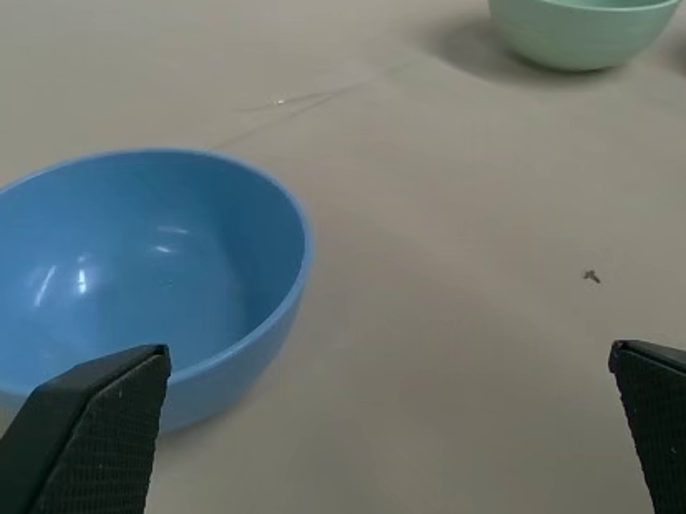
Which is closer to where the photo was taken from, the spot at pixel <395, 131> or the blue bowl at <118, 281>? Use a full sentence.
Answer:
Between the spot at pixel <395, 131> and the blue bowl at <118, 281>, the one more in the foreground is the blue bowl at <118, 281>.
Say the depth of the spot at pixel <256, 241>. Use a full sentence.
Answer:
Relative to the camera, the spot at pixel <256, 241> sits at a depth of 0.264 m.
Of the spot at pixel <272, 78> and the spot at pixel <219, 465>, which sits deeper in the scene? Use a full sentence.
Answer:
Checking the spot at pixel <272, 78> against the spot at pixel <219, 465>, the farther from the camera turns out to be the spot at pixel <272, 78>.
i need the depth for the spot at pixel <519, 14>
Use a full sentence.
Answer:
Along the camera's viewing axis, the spot at pixel <519, 14> is 0.433 m out.
What's the distance to the spot at pixel <491, 38> from the camera position? Use a full sentence.
Answer:
The spot at pixel <491, 38> has a depth from the camera of 0.487 m.
If you stretched a string from the spot at pixel <219, 465> straight to the blue bowl at <118, 281>, how long would it be? Use a full sentence.
Answer:
Measured point to point, the spot at pixel <219, 465> and the blue bowl at <118, 281> are 0.099 m apart.
The spot at pixel <519, 14> from the spot at pixel <491, 38>, distance? Use a full sentence.
Answer:
The distance separating the spot at pixel <519, 14> and the spot at pixel <491, 38> is roughly 0.055 m.
I'm wondering how far the spot at pixel <256, 241> is from the spot at pixel <396, 70>. Use a full sentence.
Answer:
A string stretched from the spot at pixel <396, 70> to the spot at pixel <256, 241> would measure 0.228 m.
